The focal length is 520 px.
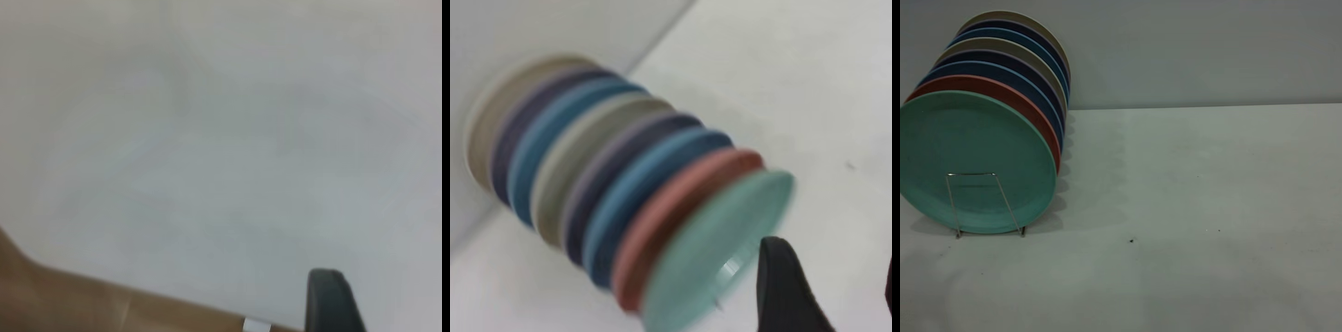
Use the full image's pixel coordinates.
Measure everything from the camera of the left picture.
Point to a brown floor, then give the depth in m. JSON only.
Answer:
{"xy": [70, 312], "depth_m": 1.302}

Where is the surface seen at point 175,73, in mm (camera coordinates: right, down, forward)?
(-38, -78, 441)

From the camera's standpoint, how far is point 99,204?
16.04 inches

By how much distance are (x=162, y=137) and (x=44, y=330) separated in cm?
104.1

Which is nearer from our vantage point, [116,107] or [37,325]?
[116,107]

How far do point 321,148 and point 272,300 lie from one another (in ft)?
0.43

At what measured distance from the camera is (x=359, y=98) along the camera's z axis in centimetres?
44.5

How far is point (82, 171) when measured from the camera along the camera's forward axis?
1.357 ft

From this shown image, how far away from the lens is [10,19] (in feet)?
1.46

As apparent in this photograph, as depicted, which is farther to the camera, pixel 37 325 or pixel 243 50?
pixel 37 325

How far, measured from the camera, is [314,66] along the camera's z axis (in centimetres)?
45.0

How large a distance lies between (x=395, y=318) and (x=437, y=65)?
8.55 inches

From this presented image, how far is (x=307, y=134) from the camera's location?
1.422 ft

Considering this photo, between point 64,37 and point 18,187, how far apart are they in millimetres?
134

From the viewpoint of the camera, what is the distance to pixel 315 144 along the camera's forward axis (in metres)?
0.43

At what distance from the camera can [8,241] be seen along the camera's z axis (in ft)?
1.31

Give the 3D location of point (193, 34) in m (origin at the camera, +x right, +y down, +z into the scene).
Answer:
(-0.024, -0.114, 0.452)

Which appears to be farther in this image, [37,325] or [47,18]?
[37,325]
